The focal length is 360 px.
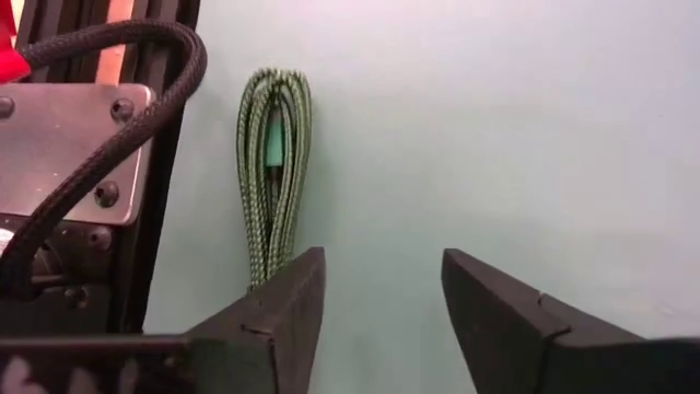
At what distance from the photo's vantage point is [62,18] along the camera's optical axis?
15.0cm

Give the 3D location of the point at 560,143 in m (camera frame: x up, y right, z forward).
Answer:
(0.022, 0.079, 0.135)

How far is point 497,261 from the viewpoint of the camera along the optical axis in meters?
0.13

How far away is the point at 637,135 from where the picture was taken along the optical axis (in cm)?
13.3

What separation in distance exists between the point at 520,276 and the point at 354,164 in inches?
2.99

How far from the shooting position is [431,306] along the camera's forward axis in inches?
5.32

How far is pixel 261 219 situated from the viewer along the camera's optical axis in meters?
0.13

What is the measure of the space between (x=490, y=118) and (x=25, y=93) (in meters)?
0.17

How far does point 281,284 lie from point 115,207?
0.288 ft

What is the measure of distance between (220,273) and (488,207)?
10.9 cm

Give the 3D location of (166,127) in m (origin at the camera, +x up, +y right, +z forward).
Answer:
(0.031, -0.078, 0.147)

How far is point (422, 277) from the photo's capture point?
0.447ft

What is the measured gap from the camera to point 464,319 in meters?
0.09

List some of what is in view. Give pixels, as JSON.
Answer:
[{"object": "green braided cable", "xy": [273, 164]}]

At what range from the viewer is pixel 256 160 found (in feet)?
0.44
